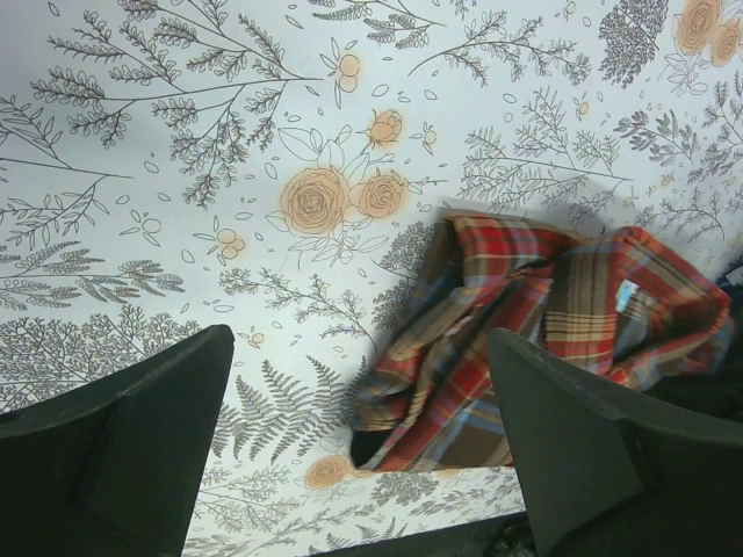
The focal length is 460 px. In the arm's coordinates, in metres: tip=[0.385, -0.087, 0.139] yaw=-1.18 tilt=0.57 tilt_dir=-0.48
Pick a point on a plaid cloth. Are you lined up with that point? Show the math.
Plaid cloth: at (615, 304)
Where the gripper would land: (261, 215)
Gap right in the picture ≈ 0.215 m
Gap up in the picture ≈ -0.074 m
Picture right, in the arm's axes = (cos(yaw), sin(yaw)) = (cos(-1.18), sin(-1.18)) = (0.381, -0.925)
Picture up, in the arm's axes = (-sin(yaw), cos(yaw)) = (0.925, 0.381)
Move = gap right × picture right + gap up × picture up = 0.215 × (0.381, -0.925) + (-0.074) × (0.925, 0.381) = (0.013, -0.227) m
New position = tip + move = (0.385, -0.087) + (0.013, -0.227) = (0.398, -0.314) m
Length of the move = √(0.013² + (-0.227)²) = 0.227 m
Lined up (within 0.02 m)? 0.227 ≥ 0.02, so no
